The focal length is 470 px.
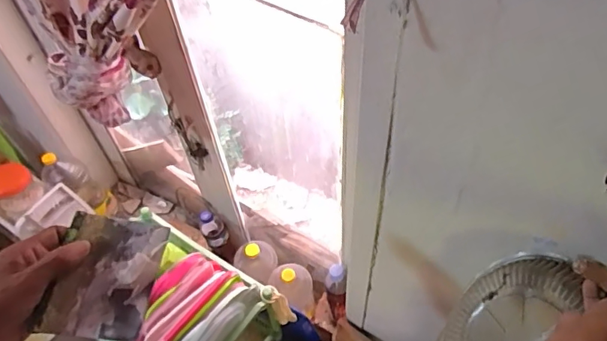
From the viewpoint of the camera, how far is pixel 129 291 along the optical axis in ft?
1.595

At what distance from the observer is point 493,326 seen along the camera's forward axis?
515mm

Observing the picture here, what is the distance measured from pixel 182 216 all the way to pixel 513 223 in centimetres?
128.0

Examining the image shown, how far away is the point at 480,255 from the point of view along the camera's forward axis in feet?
1.959

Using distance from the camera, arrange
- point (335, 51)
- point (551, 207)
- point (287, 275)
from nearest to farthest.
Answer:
1. point (551, 207)
2. point (335, 51)
3. point (287, 275)

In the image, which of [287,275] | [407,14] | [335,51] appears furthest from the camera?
[287,275]

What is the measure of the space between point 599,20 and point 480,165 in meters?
0.214

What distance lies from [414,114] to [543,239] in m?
0.216

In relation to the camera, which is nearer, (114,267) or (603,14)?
(603,14)

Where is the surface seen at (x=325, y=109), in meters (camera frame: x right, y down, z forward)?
(0.039, -0.096, 0.750)

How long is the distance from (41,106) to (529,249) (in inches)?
50.24

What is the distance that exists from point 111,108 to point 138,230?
0.460 meters

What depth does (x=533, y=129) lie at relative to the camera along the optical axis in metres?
0.429

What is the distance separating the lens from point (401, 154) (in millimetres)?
576

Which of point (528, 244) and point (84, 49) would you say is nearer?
point (528, 244)

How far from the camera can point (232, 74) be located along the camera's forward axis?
859 millimetres

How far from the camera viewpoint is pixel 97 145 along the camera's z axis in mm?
1518

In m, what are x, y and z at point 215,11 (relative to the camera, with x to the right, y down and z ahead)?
(-0.133, -0.251, 0.777)

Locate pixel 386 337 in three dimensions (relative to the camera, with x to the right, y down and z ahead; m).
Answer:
(0.189, 0.376, 1.029)

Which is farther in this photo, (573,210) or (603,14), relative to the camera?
(573,210)

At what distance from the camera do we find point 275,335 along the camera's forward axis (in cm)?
120.6

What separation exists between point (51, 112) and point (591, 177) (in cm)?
135.5

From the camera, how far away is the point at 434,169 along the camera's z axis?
562 mm
